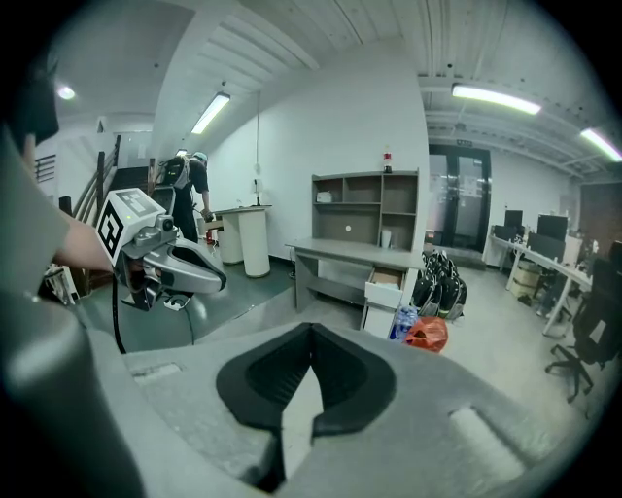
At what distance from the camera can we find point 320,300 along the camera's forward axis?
1661 millimetres

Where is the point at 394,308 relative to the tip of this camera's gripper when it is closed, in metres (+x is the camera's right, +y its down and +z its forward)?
(0.548, 0.329, 0.759)

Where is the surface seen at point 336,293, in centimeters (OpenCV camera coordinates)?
(21.7, 37.9, 128.9)

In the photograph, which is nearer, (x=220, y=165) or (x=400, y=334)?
(x=400, y=334)

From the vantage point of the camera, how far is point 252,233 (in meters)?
1.448

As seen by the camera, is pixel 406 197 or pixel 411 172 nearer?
pixel 411 172

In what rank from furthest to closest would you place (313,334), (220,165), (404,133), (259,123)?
(220,165), (259,123), (404,133), (313,334)

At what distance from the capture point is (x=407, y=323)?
95.6cm

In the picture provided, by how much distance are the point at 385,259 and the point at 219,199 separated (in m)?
3.160

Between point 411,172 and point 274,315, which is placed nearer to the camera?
point 411,172

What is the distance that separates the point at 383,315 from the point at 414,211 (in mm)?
817

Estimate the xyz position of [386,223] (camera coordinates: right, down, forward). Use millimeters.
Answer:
(614, -236, 1136)

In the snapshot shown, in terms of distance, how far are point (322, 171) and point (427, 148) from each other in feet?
3.085

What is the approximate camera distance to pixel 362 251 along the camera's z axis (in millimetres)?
1007

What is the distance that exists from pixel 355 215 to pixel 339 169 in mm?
452

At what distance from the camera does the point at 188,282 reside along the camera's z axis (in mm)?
143

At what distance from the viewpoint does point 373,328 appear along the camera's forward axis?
1.003m

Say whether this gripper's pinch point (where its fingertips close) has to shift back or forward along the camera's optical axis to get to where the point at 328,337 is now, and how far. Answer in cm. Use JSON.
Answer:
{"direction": "back", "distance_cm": 2.0}

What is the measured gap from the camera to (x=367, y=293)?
0.814 metres

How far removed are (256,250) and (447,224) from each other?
402.3 cm

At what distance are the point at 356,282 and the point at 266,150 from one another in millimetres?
1971

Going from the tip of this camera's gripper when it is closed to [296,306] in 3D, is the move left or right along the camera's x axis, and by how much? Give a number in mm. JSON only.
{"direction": "left", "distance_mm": 148}

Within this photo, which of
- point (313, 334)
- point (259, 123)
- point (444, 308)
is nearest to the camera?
point (313, 334)

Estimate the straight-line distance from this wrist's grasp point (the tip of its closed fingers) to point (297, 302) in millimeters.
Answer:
1343

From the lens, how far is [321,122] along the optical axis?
119.9 centimetres

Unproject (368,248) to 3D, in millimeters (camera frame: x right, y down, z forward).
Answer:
(425, -23, 1069)

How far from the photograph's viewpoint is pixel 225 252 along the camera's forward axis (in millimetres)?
1886
